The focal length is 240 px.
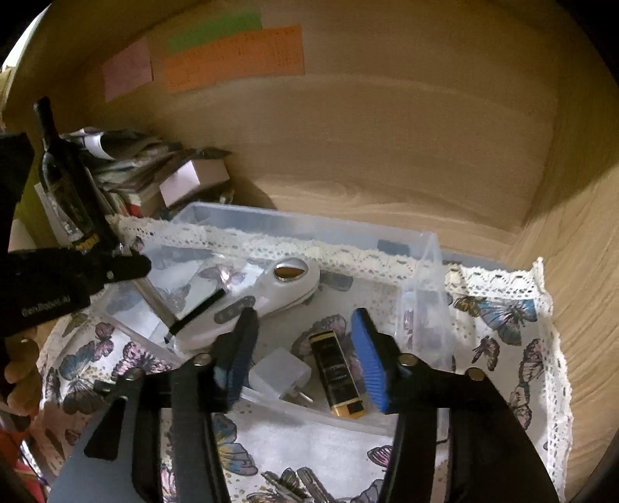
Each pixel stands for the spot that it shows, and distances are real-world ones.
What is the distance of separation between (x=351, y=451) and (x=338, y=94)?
32.9 centimetres

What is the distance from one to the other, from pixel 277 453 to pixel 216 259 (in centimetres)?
22.4

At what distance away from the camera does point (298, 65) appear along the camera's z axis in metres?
0.201

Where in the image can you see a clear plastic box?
(302, 226)

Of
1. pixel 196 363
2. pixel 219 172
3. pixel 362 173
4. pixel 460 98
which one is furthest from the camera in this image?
pixel 219 172

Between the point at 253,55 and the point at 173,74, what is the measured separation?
13.0 centimetres

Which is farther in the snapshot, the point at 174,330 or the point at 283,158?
the point at 283,158

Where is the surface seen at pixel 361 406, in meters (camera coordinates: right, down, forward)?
(0.041, 0.106, 0.144)

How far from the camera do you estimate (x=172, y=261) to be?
274 mm

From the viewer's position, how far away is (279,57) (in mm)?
197

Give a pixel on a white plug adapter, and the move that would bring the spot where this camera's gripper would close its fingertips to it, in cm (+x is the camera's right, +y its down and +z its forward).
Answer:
(281, 372), offset (-1.6, 4.1, 2.0)

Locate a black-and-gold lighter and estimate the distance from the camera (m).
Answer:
(337,375), 0.163 m

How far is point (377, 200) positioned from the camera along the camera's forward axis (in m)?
0.289

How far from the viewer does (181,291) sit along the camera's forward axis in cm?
24.4

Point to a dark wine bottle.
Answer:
[66, 182]

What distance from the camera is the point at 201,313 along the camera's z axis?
0.672 ft

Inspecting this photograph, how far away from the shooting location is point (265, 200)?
0.337 metres

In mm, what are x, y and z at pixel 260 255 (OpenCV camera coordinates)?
(-50, -3, 279)

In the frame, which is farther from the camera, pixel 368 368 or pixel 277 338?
pixel 277 338

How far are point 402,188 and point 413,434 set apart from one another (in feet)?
0.905

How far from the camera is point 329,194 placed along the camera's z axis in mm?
304
